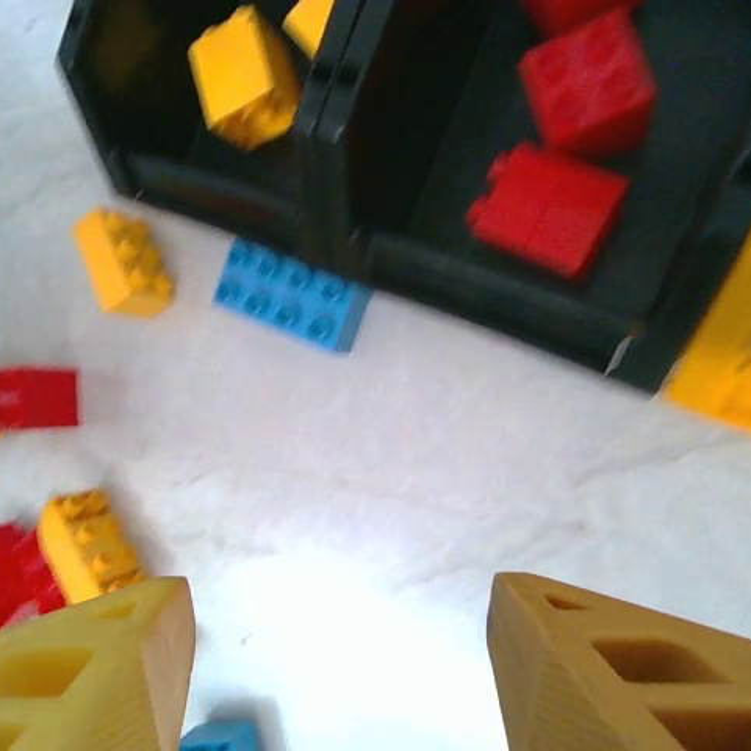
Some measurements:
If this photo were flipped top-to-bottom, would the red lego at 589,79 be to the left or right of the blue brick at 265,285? Right.
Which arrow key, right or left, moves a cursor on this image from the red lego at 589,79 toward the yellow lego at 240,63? Left.
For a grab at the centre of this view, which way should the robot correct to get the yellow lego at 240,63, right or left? Left.
